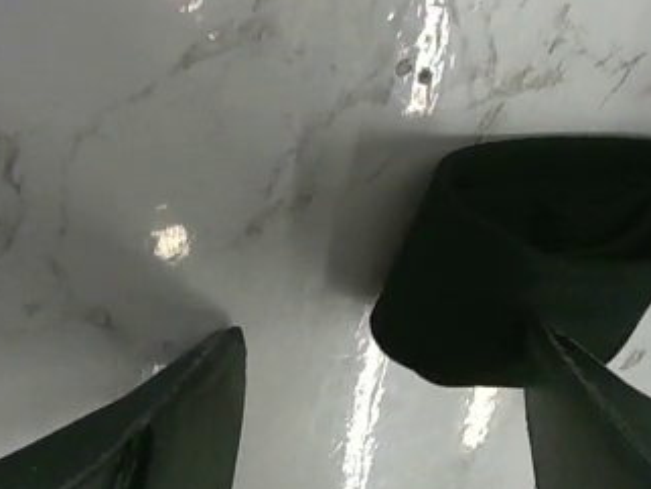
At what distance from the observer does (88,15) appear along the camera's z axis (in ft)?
0.364

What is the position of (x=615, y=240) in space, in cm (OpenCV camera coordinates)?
(6.2, -0.1, 16.7)

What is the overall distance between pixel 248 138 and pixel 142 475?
6.0cm

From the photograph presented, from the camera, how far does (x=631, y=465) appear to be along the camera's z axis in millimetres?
82

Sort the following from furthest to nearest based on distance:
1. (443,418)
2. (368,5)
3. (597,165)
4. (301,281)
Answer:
(443,418), (597,165), (301,281), (368,5)

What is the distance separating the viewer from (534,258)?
0.145 meters

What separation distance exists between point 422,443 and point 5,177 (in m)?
0.129

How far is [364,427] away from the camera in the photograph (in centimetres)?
18.9

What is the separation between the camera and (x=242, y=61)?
0.412 feet

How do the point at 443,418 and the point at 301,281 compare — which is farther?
the point at 443,418

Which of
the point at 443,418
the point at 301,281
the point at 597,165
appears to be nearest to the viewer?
the point at 301,281

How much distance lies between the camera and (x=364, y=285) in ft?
0.539

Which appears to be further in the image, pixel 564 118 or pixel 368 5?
pixel 564 118

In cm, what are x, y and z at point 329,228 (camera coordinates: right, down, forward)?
(0.1, -0.3, 15.2)

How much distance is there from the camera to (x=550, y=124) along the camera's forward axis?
168mm

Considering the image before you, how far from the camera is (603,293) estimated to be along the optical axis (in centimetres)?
15.7

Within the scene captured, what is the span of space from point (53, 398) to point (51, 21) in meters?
0.065

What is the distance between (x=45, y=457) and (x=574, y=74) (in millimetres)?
127

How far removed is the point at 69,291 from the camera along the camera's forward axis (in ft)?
0.430

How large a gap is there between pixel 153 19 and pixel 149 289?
4.6 cm

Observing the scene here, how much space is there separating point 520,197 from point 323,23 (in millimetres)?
58

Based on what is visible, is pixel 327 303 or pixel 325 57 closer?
pixel 325 57

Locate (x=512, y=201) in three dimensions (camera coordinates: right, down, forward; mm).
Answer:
(38, -9, 161)
